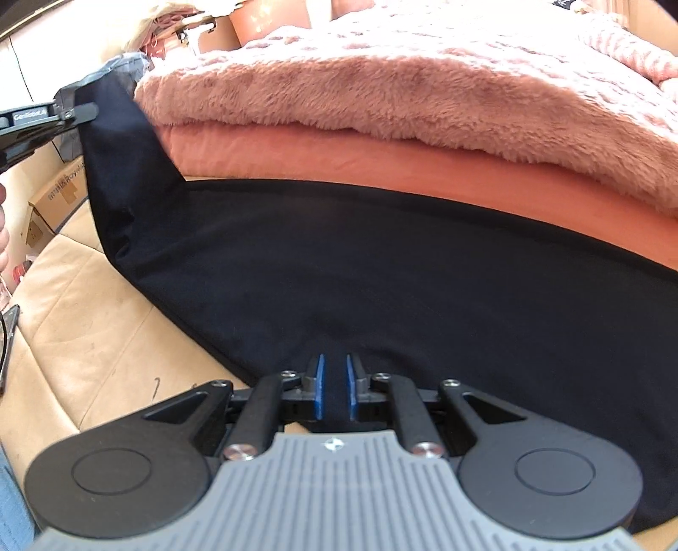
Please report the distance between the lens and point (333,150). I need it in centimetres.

about 32.9 centimetres

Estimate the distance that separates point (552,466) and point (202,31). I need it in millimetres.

about 1847 millimetres

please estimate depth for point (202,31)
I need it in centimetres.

about 110.0 centimetres

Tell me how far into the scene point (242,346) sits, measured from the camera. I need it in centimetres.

about 20.7 centimetres

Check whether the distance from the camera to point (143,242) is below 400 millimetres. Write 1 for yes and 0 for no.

1

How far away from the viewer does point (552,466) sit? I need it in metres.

about 0.044 metres

